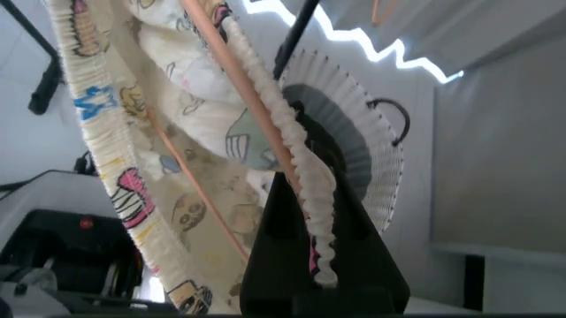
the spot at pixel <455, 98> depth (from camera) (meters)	1.330
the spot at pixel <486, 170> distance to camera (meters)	1.105
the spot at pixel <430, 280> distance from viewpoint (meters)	1.216
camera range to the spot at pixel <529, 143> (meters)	0.994
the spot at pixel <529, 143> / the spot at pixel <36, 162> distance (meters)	1.674
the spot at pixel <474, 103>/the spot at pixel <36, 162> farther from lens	spot at pixel <474, 103>
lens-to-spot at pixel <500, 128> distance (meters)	1.097
